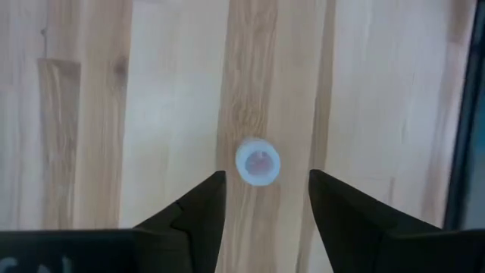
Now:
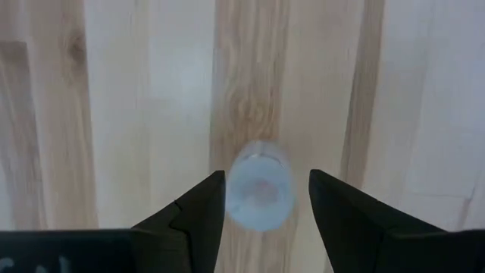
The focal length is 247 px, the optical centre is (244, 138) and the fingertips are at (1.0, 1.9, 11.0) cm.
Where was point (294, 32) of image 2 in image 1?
[277, 64]
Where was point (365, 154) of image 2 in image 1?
[325, 147]
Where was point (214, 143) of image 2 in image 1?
[220, 142]
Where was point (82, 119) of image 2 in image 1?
[118, 121]
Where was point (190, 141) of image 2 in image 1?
[202, 140]
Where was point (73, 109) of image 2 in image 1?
[112, 113]
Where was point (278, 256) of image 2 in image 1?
[265, 227]
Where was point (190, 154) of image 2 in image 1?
[201, 150]
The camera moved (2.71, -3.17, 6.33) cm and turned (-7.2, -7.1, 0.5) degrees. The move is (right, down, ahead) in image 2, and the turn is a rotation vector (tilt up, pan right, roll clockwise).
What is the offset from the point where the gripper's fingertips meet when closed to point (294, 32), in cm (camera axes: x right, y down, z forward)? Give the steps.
Same point in image 1: (277, 64)
Lens distortion: small
Without the rotation = (277, 64) rotated by (7.2, 7.1, -0.5) degrees = (310, 26)
Parallax in x = 310 − 294 = 16 px
Pixels from centre = 310 − 244 = 66 px
Depth = (focal length × move right − pixels from centre × move ahead) / parallax = (247 × 2.71 − 66 × 6.33) / 16 = (669.37 − 417.78) / 16 = 251.59 / 16 = 15.7 cm
Right of the camera = (x − centre x) × depth / focal length = (294 − 244) × 15.7 / 247 = 3.2 cm
Down from the camera = (y − centre y) × depth / focal length = (32 − 138) × 15.7 / 247 = -6.7 cm
From the fingertips = (right, down, depth) − fingertips = (3.2, -6.7, 15.7) − (1.0, 1.9, 11.0) = (2.2, -8.6, 4.7) cm
Between the fingers? no
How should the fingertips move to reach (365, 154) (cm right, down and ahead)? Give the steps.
Same point in image 1: (325, 147)
Lens distortion: small
Without the rotation = (325, 147) rotated by (7.2, 7.1, -0.5) degrees = (361, 115)
Parallax in y = 115 − 154 = -39 px
Pixels from centre = 115 − 138 = -23 px
Depth = (focal length × move down − pixels from centre × move ahead) / parallax = (247 × (-3.17) − (-23) × 6.33) / (-39) = (-782.99 − (-145.59)) / (-39) = -637.4 / (-39) = 16.3 cm
Right of the camera = (x − centre x) × depth / focal length = (365 − 244) × 16.3 / 247 = 8.0 cm
Down from the camera = (y − centre y) × depth / focal length = (154 − 138) × 16.3 / 247 = 1.1 cm
From the fingertips = (right, down, depth) − fingertips = (8.0, 1.1, 16.3) − (1.0, 1.9, 11.0) = (7.0, -0.8, 5.3) cm
Between the fingers? no
